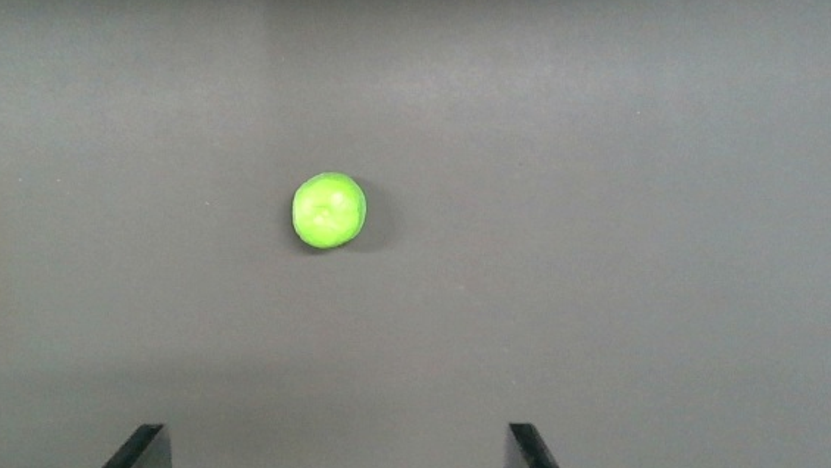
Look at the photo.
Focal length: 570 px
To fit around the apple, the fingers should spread 2.9 inches.
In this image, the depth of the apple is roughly 21.5 inches.
